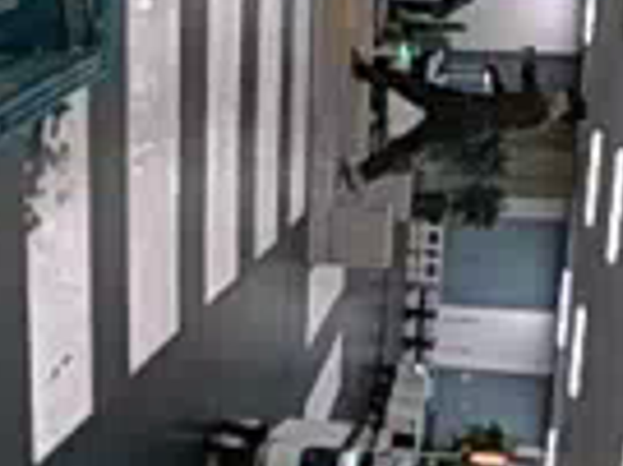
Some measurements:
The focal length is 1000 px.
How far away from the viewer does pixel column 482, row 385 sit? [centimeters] about 1196 cm
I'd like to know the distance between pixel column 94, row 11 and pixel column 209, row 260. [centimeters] about 377 cm
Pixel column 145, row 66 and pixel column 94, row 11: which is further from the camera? pixel column 145, row 66
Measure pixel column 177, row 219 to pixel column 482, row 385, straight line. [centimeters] about 883 cm
